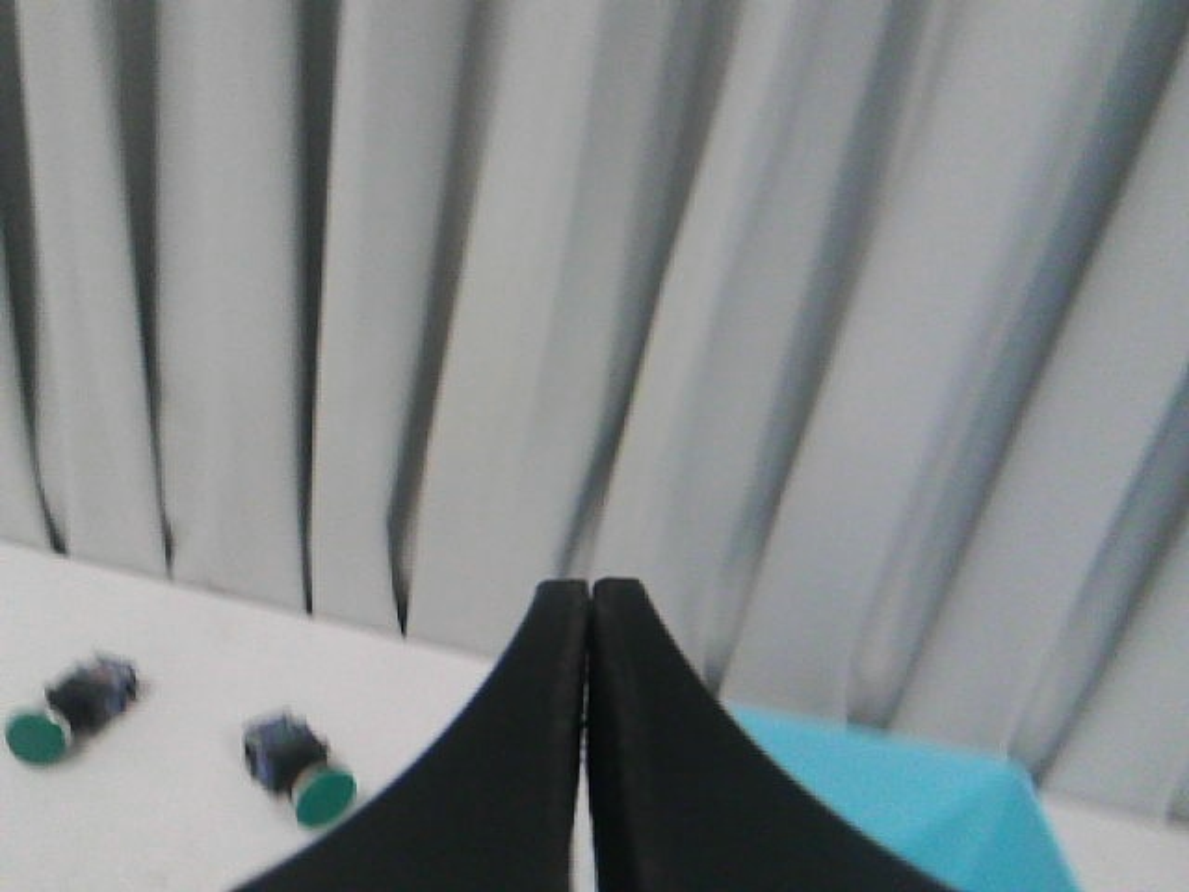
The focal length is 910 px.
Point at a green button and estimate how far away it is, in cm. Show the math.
Position in the image: (39, 738)
Edges: (38, 712), (38, 762)
Apparent size = 762 - 712 = 50 px
Physical size: about 3.1 cm
Depth = focal length * physical size / apparent size = 910 * 3.1 / 50 = 56.4 cm
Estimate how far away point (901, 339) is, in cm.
53.9
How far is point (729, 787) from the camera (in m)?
0.070
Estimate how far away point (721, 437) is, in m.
0.606
